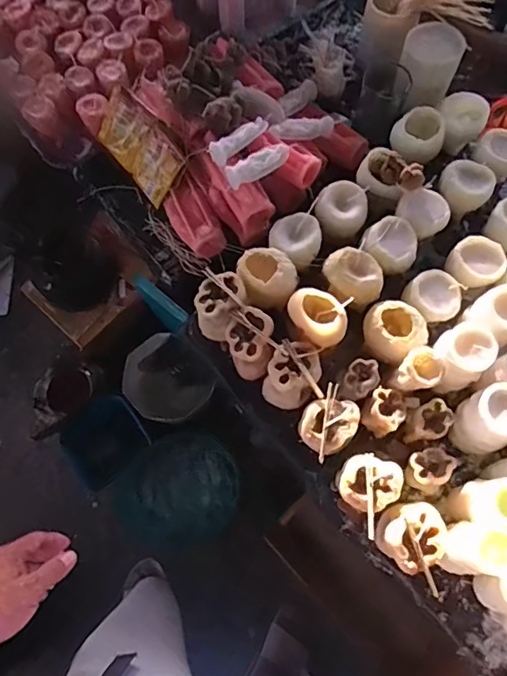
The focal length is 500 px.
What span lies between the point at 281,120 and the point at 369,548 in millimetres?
608

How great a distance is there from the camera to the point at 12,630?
48.2cm

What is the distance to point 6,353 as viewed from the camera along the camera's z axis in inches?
54.87

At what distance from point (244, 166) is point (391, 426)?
39.8 centimetres

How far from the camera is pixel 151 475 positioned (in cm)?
112.9

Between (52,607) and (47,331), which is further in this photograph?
(47,331)

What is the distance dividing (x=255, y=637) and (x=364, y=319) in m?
0.881

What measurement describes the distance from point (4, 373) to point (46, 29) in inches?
34.47

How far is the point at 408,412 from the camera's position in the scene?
2.096ft

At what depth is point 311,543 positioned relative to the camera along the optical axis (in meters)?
1.199

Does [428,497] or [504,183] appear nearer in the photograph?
[428,497]

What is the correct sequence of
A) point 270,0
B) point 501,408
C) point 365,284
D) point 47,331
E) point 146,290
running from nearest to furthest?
point 501,408, point 365,284, point 270,0, point 146,290, point 47,331

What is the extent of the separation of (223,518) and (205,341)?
23.57 inches

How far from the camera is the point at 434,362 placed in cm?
59.9

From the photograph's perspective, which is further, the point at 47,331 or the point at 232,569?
the point at 47,331

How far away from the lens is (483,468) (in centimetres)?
64.1

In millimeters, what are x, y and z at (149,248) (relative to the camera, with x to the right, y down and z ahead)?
(-157, -135, 760)

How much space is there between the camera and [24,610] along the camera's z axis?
0.491 metres

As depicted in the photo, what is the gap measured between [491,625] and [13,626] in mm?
517

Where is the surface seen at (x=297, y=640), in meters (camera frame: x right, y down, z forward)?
(0.100, 0.696, 1.159)

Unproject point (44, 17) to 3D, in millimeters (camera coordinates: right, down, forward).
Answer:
(-364, -559, 878)

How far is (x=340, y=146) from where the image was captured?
0.776 m

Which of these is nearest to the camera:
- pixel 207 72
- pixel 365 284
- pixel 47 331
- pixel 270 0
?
pixel 365 284
